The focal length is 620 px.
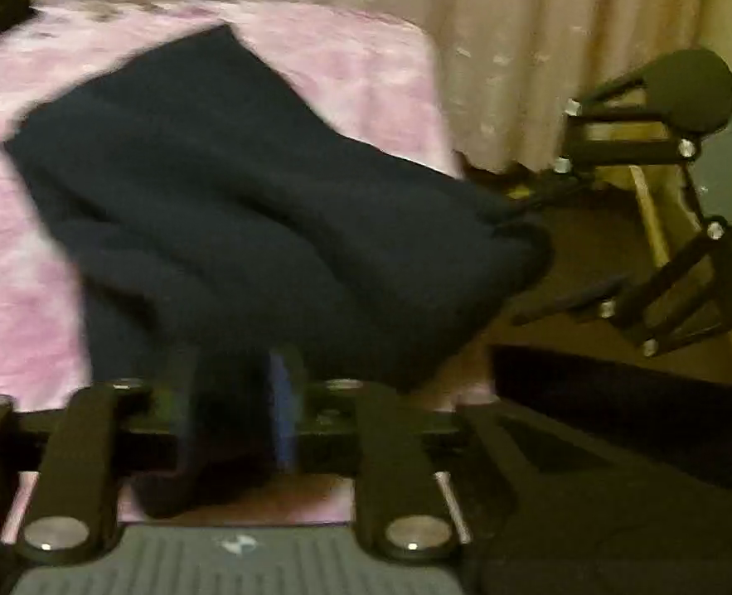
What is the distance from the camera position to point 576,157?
0.890ft

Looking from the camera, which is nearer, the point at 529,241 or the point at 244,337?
the point at 244,337

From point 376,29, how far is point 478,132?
764 mm

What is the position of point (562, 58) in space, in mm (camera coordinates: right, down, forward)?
(445, -495, 1221)

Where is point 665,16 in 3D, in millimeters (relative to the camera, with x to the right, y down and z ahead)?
(695, -577, 1152)

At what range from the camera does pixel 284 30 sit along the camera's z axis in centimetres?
61.8

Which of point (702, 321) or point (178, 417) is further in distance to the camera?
point (702, 321)

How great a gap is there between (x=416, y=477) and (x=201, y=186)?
23.0 cm

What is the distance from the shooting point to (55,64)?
21.63 inches

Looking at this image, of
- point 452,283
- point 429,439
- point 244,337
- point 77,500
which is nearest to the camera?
point 77,500

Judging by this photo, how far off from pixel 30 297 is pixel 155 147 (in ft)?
0.364

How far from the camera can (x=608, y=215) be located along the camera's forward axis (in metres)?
1.379

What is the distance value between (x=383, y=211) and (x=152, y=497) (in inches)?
6.43

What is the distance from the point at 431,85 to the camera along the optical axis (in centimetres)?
52.4

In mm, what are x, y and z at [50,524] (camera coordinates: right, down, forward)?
(-35, 27, 61)

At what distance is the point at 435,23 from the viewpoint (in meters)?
1.184

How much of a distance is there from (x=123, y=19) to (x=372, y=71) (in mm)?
338

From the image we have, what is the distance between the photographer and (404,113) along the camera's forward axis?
0.473 metres

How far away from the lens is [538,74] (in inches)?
49.69

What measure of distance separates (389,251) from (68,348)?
0.165 m

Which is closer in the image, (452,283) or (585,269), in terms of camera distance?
(452,283)

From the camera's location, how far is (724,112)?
0.233 m

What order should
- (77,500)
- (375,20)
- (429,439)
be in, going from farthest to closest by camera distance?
(375,20) > (429,439) > (77,500)
